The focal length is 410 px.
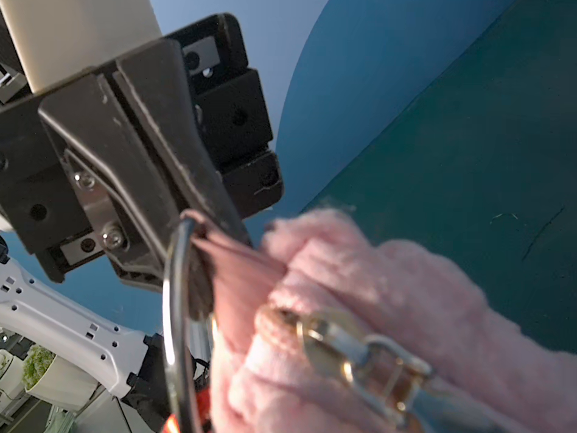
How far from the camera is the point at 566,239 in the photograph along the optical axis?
0.431 meters

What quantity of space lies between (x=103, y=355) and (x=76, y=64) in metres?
0.386

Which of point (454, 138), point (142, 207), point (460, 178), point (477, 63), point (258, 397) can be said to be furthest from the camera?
point (477, 63)

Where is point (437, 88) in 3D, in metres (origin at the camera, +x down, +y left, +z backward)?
(-0.180, -0.214, -0.730)

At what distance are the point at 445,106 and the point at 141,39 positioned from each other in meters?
0.624

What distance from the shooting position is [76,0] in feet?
0.370

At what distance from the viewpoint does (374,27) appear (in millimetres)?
709

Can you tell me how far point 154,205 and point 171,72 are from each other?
0.041m

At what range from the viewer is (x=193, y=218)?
91 mm

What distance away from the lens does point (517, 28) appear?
2.269 feet

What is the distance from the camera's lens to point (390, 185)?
0.642 metres

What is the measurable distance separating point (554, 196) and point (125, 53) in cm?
45.1

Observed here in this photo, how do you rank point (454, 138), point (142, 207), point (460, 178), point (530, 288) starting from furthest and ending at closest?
point (454, 138) → point (460, 178) → point (530, 288) → point (142, 207)

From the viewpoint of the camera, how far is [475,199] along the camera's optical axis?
52.7 centimetres

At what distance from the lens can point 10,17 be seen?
0.353 feet

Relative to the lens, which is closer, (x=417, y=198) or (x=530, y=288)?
(x=530, y=288)

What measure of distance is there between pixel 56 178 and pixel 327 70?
2.068 feet

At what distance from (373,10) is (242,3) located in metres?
0.199

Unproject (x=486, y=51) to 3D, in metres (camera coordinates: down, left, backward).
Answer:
(-0.218, -0.268, -0.707)

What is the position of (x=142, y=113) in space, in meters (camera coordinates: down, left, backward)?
(-0.028, 0.042, -0.113)

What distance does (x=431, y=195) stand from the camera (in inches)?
22.73

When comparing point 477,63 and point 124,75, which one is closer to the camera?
point 124,75

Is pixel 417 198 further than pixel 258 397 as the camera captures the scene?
Yes
